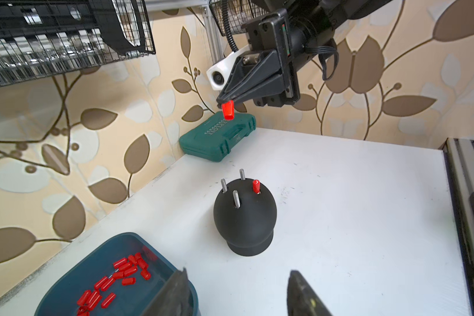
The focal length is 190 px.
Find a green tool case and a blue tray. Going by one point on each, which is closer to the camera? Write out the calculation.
Green tool case: at (215, 138), depth ≈ 63.8 cm
Blue tray: at (49, 303), depth ≈ 29.9 cm
Comparison: 29.9 < 63.8
Closer to the camera: blue tray
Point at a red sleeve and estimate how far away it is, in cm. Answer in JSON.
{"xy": [256, 186], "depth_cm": 32.2}
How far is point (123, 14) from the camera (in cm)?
35.5
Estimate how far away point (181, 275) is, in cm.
8.7
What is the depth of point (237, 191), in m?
0.329
